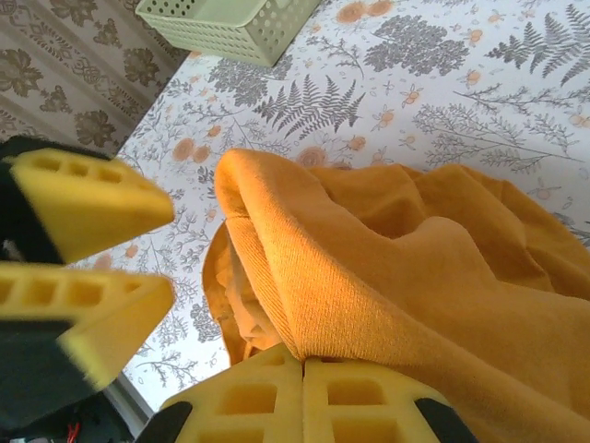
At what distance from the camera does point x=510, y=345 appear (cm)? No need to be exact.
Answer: It's roughly 15 centimetres from the lens.
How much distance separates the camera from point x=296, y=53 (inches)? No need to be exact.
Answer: Depth: 20 inches.
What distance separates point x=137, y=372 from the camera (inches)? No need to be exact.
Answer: Around 16 inches.
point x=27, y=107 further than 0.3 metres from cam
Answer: Yep.
